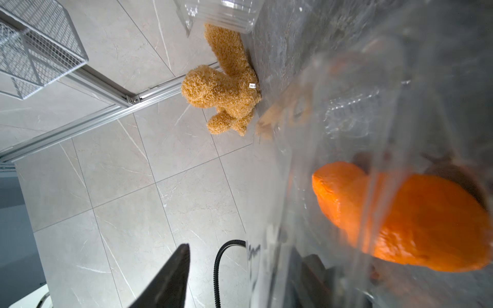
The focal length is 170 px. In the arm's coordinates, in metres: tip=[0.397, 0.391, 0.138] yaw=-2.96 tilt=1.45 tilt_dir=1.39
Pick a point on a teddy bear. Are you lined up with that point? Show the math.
Teddy bear: at (226, 90)
Going straight down, the gripper lands at: (442, 182)
Offset right in the image ~ -0.151 m
Offset up in the image ~ -0.270 m, after correcting for the viewing angle (in raw pixels, the point is above the landing spot)
Image right, in the arm's axes = (cos(yaw), sin(yaw)) = (cos(-2.96), sin(-2.96)) = (-0.984, -0.181)
Image up, in the arm's axes = (-sin(yaw), cos(yaw)) = (0.181, -0.984)
Move = offset right * image right + offset up * image up = -0.151 * (-0.984, -0.181) + (-0.270) * (0.181, -0.984) = (0.100, 0.293) m
Target = tip + move = (0.397, 0.391) + (0.100, 0.293) = (0.497, 0.684) m
Length of the move = sqrt(0.100**2 + 0.293**2) = 0.310 m
Lined up (within 0.02 m)? 0.310 >= 0.02, so no
